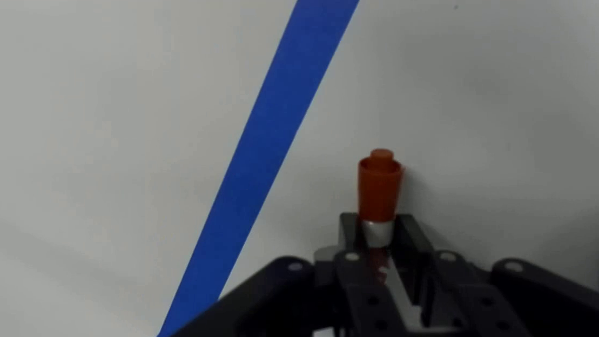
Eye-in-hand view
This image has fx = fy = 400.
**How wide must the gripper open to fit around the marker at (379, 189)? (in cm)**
1.5 centimetres

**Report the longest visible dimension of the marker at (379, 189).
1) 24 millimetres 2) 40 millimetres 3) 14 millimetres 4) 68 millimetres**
2

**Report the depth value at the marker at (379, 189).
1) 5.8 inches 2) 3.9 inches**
1

